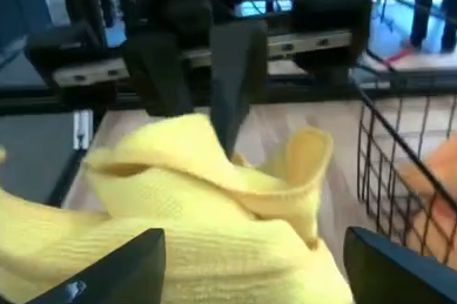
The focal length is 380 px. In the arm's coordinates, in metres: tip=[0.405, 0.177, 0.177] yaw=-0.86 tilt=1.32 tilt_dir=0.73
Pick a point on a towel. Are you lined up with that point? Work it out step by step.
Towel: pixel (208, 256)
Going straight down, the gripper lands at: (266, 295)
Offset right in the image ~ -0.018 m
Offset up in the image ~ 0.008 m
Image right, in the arm's axes = (cos(yaw), sin(yaw)) = (cos(-0.86), sin(-0.86)) = (0.652, -0.758)
Image up, in the arm's axes = (-sin(yaw), cos(yaw)) = (0.758, 0.652)
Move = offset right * image right + offset up * image up = -0.018 * (0.652, -0.758) + 0.008 * (0.758, 0.652) = (-0.006, 0.019) m
New position = tip + move = (0.405, 0.177) + (-0.006, 0.019) = (0.399, 0.196) m
Length of the move = sqrt((-0.006)**2 + 0.019**2) = 0.01992 m
Lined up (within 0.02 m)? 0.01992 < 0.02, so yes
